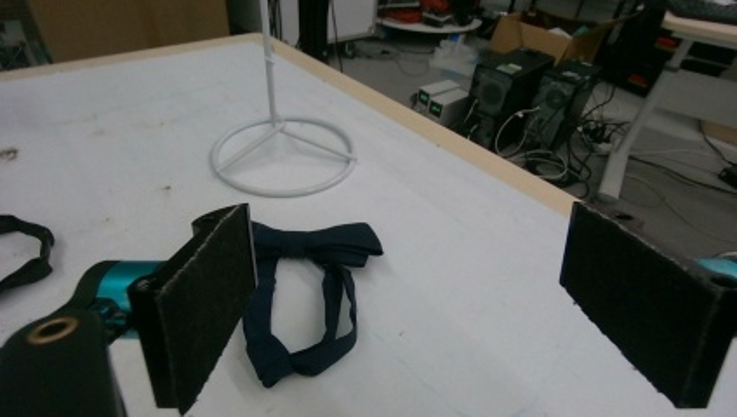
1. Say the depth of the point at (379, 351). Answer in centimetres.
21.9 centimetres.
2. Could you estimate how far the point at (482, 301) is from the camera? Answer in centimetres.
25.2 centimetres.
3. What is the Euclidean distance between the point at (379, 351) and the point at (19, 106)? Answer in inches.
18.1 inches.
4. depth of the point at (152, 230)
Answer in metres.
0.278 metres.
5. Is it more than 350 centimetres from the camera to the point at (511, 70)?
No.
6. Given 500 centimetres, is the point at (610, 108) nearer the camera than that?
Yes.
